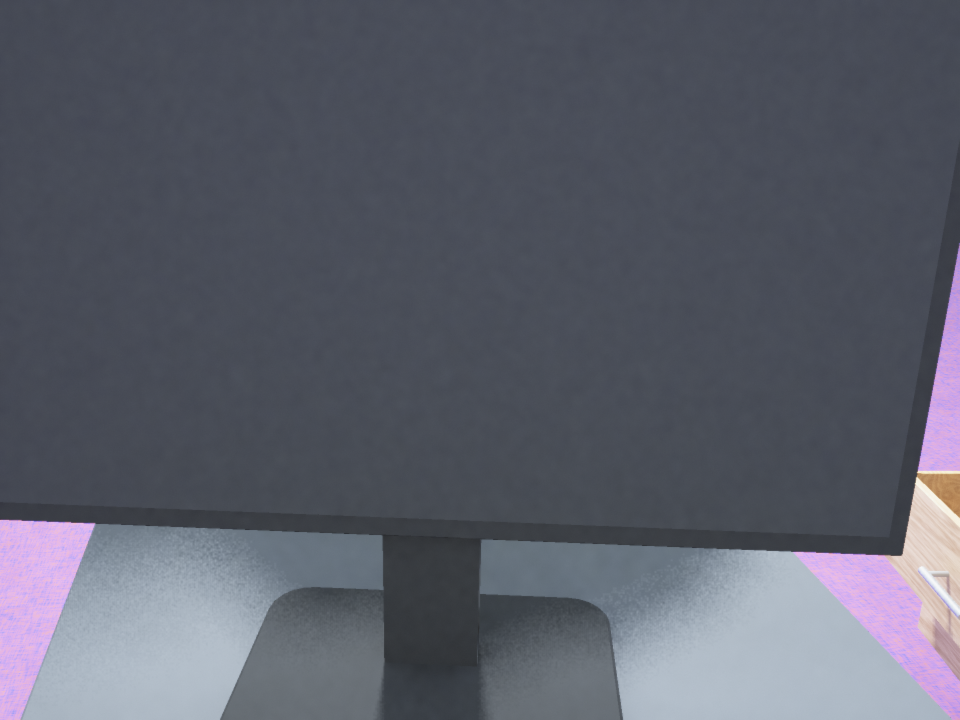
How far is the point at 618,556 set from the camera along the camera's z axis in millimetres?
717

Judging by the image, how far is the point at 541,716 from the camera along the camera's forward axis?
0.534 meters

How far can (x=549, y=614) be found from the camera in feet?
2.057

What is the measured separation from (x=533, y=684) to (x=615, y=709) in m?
0.049

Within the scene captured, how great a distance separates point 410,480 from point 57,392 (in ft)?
0.635

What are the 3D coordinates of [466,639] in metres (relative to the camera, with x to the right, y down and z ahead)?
(-0.008, 0.163, 0.569)

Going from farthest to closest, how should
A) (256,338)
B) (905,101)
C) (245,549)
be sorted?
(245,549), (256,338), (905,101)

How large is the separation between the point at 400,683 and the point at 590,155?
31.4 cm

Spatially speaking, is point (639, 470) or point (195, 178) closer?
point (195, 178)

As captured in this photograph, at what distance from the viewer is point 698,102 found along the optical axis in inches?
17.94

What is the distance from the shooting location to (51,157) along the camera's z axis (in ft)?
1.568

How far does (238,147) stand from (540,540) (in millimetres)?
260

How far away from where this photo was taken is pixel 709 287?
1.588 feet

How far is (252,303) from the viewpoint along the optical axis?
49.8cm

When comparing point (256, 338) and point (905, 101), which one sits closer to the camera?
point (905, 101)

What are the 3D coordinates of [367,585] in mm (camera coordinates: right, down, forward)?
(-78, 156, 673)

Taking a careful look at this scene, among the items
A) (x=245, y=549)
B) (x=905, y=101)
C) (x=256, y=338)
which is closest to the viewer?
(x=905, y=101)

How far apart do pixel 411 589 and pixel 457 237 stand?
0.210 metres

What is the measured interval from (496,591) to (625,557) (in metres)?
0.107

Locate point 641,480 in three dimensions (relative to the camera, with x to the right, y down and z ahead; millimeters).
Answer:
(86, 64, 520)

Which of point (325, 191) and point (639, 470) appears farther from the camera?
point (639, 470)

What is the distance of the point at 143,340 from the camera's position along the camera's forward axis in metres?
0.507

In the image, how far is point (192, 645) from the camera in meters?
0.605
